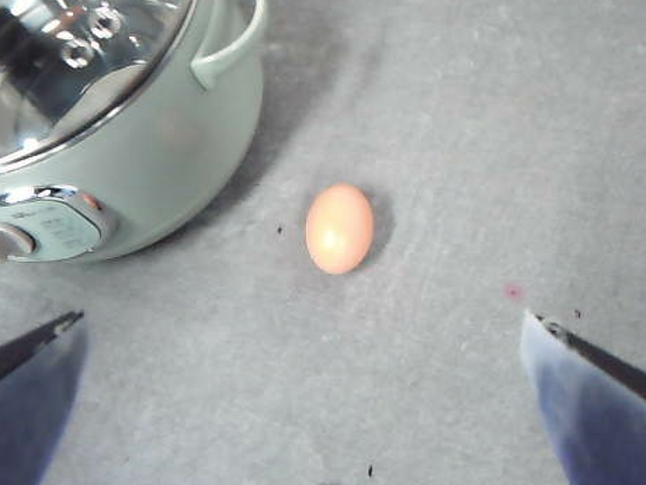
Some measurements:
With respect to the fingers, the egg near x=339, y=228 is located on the right.
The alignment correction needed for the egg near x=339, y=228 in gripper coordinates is 1.2 centimeters to the right and 7.9 centimeters down.
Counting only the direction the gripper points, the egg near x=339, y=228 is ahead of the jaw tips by 23.7 centimeters.
